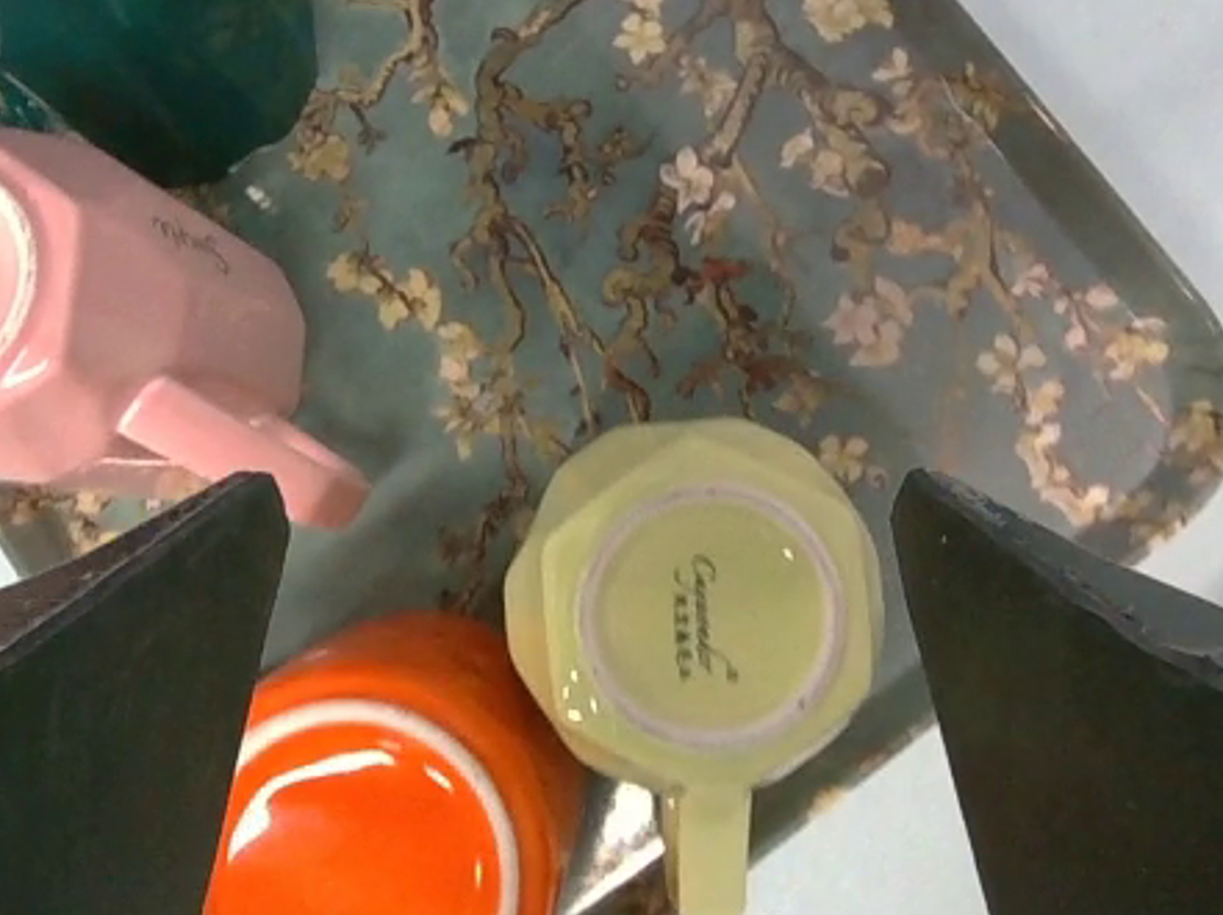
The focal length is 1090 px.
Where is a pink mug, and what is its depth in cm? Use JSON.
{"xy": [18, 309], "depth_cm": 20.3}
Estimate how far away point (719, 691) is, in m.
0.193
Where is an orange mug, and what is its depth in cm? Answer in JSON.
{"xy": [406, 794], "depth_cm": 21.6}
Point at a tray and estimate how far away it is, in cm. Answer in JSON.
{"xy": [658, 142], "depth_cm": 32.1}
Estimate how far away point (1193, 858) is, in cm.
7.8
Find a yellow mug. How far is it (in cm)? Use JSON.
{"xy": [697, 614], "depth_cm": 19.5}
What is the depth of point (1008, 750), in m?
0.112
